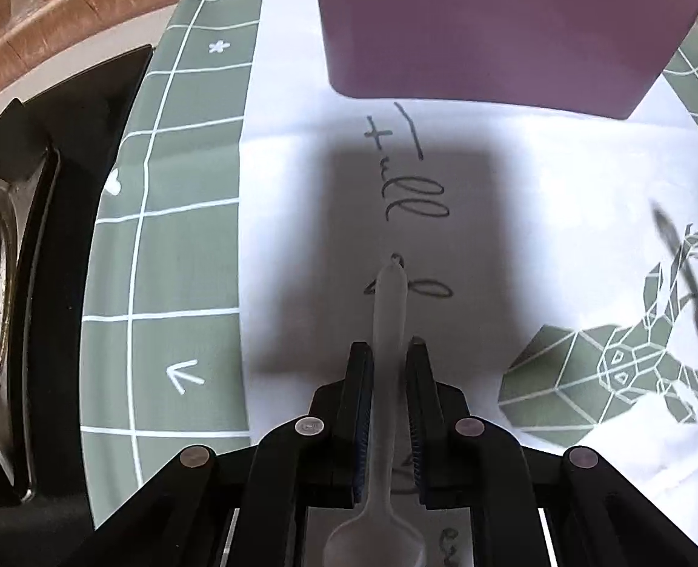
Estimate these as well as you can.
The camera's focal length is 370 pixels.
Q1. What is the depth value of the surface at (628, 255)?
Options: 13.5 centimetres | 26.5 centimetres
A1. 13.5 centimetres

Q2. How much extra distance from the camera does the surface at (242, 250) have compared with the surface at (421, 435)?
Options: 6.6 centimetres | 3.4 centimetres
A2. 6.6 centimetres

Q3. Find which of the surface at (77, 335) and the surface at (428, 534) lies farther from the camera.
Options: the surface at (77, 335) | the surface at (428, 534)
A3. the surface at (77, 335)

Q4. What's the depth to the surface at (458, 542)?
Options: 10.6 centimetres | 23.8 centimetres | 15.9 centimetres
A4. 10.6 centimetres

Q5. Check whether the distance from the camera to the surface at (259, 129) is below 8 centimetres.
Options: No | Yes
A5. No

